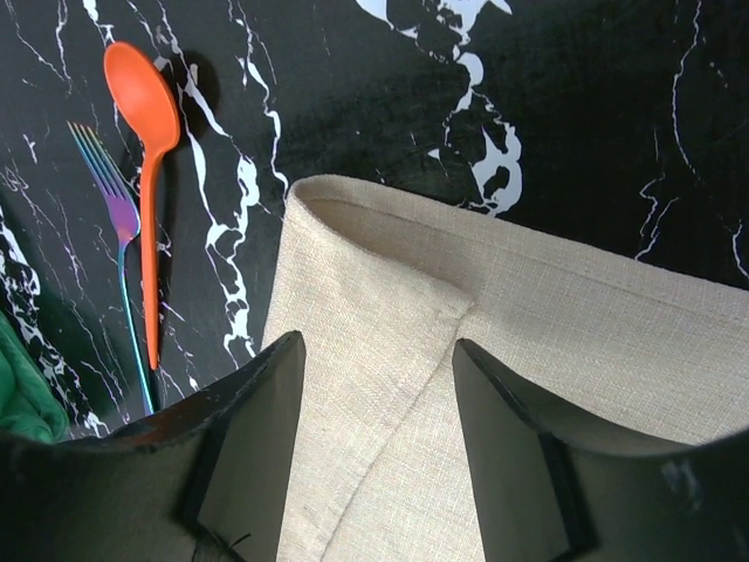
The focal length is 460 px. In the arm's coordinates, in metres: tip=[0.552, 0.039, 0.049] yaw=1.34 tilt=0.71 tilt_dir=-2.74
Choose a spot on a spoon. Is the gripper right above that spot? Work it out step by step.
Spoon: pixel (142, 94)
Spot straight below the gripper: (410, 315)
Gap right in the image ≈ -0.116 m
Gap up in the image ≈ 0.084 m
Image right, in the arm's axes = (cos(yaw), sin(yaw)) = (cos(1.34), sin(1.34)) = (0.229, 0.973)
Image up, in the arm's axes = (-sin(yaw), cos(yaw)) = (-0.973, 0.229)
Move = gap right × image right + gap up × image up = -0.116 × (0.229, 0.973) + 0.084 × (-0.973, 0.229) = (-0.108, -0.094) m
New position = tip + move = (0.552, 0.039) + (-0.108, -0.094) = (0.444, -0.055) m
Distance to move = √((-0.108)² + (-0.094)²) = 0.143 m
Lined up (within 0.02 m)? 0.143 ≥ 0.02, so no
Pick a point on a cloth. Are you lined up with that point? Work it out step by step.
Cloth: pixel (391, 274)
Spot straight below the gripper: (410, 315)
Gap right in the image ≈ -0.007 m
Gap up in the image ≈ 0.016 m
Image right, in the arm's axes = (cos(yaw), sin(yaw)) = (cos(1.34), sin(1.34)) = (0.229, 0.973)
Image up, in the arm's axes = (-sin(yaw), cos(yaw)) = (-0.973, 0.229)
Move = gap right × image right + gap up × image up = -0.007 × (0.229, 0.973) + 0.016 × (-0.973, 0.229) = (-0.017, -0.003) m
New position = tip + move = (0.552, 0.039) + (-0.017, -0.003) = (0.535, 0.036) m
Distance to move = √((-0.017)² + (-0.003)²) = 0.017 m
Lined up (within 0.02 m)? 0.017 < 0.02, so yes
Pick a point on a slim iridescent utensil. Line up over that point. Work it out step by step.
Slim iridescent utensil: pixel (108, 176)
Spot straight below the gripper: (410, 315)
Gap right in the image ≈ -0.168 m
Gap up in the image ≈ 0.048 m
Image right, in the arm's axes = (cos(yaw), sin(yaw)) = (cos(1.34), sin(1.34)) = (0.229, 0.973)
Image up, in the arm's axes = (-sin(yaw), cos(yaw)) = (-0.973, 0.229)
Move = gap right × image right + gap up × image up = -0.168 × (0.229, 0.973) + 0.048 × (-0.973, 0.229) = (-0.085, -0.152) m
New position = tip + move = (0.552, 0.039) + (-0.085, -0.152) = (0.467, -0.113) m
Distance to move = √((-0.085)² + (-0.152)²) = 0.174 m
Lined up already (within 0.02 m)? 0.174 ≥ 0.02, so no
